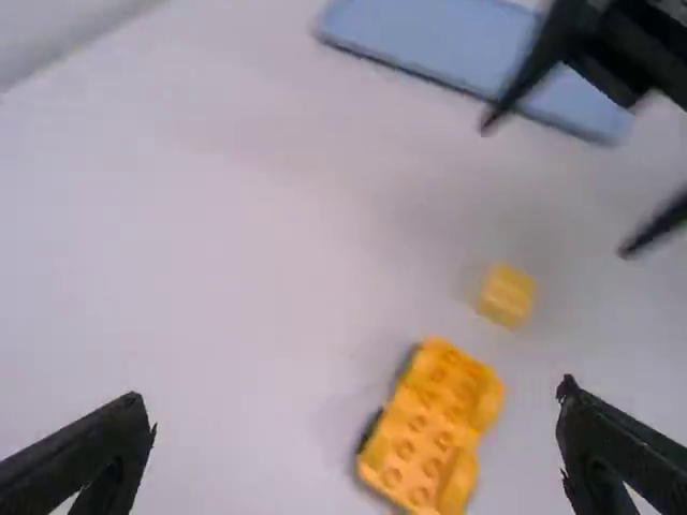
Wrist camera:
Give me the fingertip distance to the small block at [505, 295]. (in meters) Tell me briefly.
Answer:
Close to 0.234 meters.
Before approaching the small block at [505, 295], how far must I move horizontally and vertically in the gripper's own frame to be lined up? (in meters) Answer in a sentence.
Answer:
It's 0.109 meters right and 0.082 meters down in the gripper's frame.
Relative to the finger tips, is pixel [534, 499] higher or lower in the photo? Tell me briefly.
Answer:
Pixel [534, 499] is lower in the photo.
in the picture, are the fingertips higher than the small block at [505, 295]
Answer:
No.
